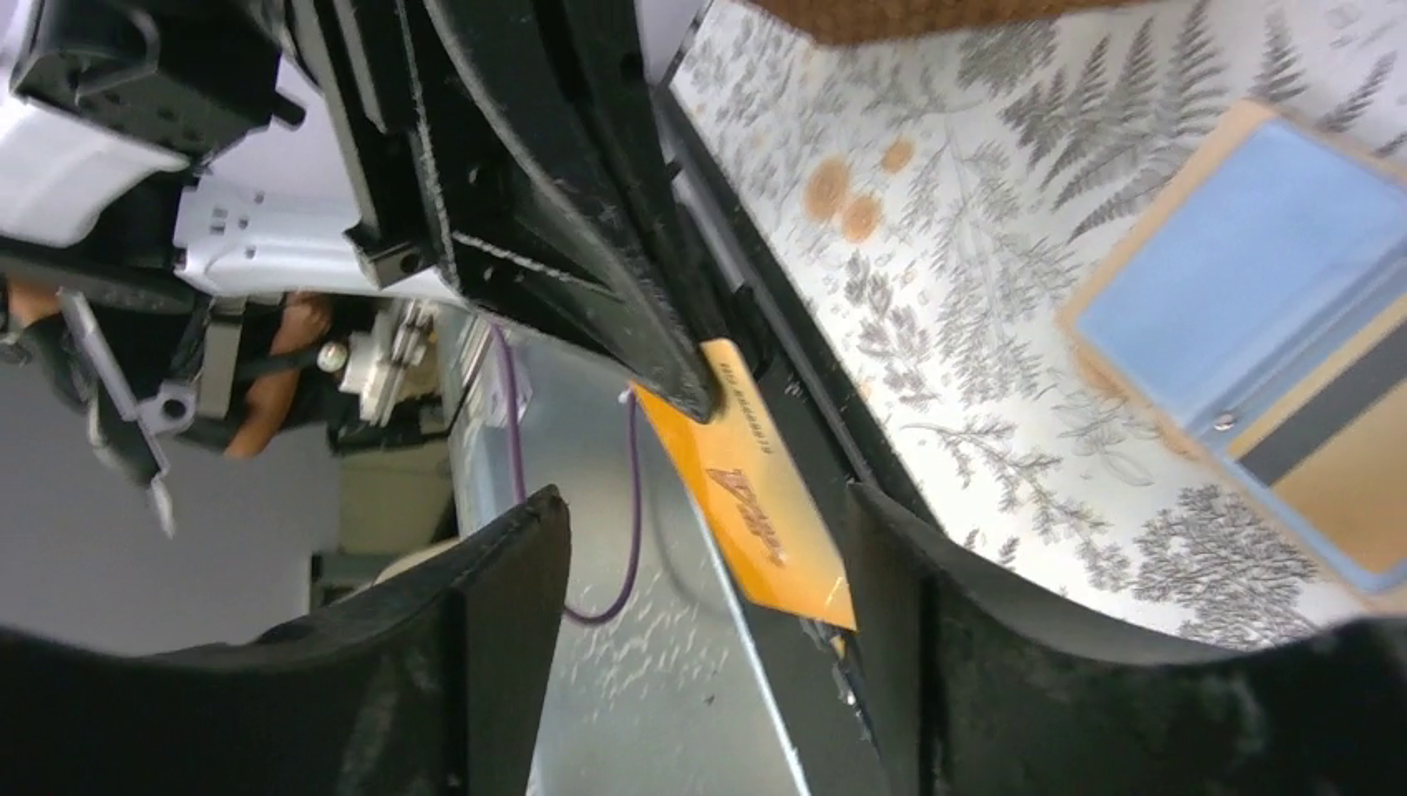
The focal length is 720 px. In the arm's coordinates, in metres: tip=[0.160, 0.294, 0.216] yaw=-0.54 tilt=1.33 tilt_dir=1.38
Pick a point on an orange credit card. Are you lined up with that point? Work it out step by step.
Orange credit card: pixel (735, 465)
Going straight down, the gripper lands at: (1167, 538)
Gap right in the image ≈ -0.025 m
Gap up in the image ≈ 0.013 m
Image right, in the arm's axes = (cos(yaw), sin(yaw)) = (cos(-0.54), sin(-0.54)) = (0.858, -0.514)
Image up, in the arm's axes = (-sin(yaw), cos(yaw)) = (0.514, 0.858)
Move = gap right × image right + gap up × image up = -0.025 × (0.858, -0.514) + 0.013 × (0.514, 0.858) = (-0.015, 0.024) m
Target = tip + move = (0.160, 0.294) + (-0.015, 0.024) = (0.145, 0.318) m
Distance to move = √((-0.015)² + 0.024²) = 0.028 m
Lined up (within 0.02 m)? 0.028 ≥ 0.02, so no
